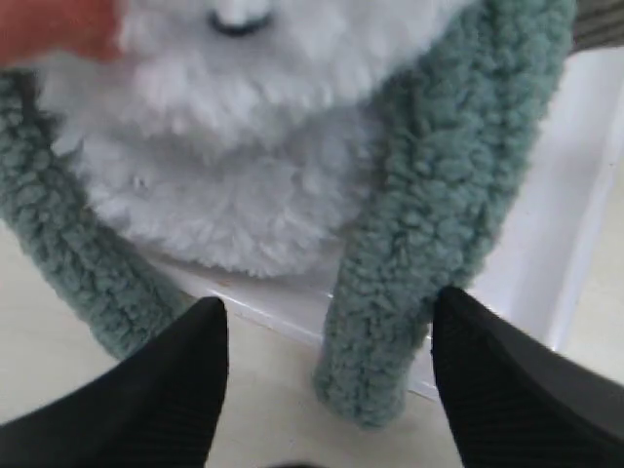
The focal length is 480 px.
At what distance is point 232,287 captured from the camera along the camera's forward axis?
0.645 feet

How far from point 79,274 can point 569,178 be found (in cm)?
18.8

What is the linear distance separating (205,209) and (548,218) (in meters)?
0.15

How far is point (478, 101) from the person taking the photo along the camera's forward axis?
91 mm

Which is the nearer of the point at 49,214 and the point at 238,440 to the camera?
the point at 49,214

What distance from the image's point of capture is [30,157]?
0.382ft

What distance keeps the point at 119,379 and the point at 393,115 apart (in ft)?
0.23

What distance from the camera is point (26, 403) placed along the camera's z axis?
195 mm

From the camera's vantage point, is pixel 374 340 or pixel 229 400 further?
pixel 229 400

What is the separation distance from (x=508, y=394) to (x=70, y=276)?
11.5cm

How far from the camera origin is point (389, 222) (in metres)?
0.11

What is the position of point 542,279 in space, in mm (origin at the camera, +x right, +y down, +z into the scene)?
(93, 26, 194)

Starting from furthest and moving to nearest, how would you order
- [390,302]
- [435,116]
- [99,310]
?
[99,310] > [390,302] > [435,116]

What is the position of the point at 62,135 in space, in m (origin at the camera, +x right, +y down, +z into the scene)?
(-0.058, -0.019, 0.114)

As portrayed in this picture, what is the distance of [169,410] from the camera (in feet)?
0.26

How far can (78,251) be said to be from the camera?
0.432 feet

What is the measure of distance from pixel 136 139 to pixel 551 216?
16.6 centimetres

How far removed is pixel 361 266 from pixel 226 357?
4.0 cm

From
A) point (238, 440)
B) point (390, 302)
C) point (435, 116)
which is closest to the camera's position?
point (435, 116)

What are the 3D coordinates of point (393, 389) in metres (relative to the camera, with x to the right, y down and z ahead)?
(0.024, 0.051, 0.140)

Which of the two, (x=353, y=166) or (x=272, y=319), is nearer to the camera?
(x=353, y=166)

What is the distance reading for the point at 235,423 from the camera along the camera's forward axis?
18.9 cm

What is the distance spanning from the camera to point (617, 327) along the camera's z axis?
7.43 inches
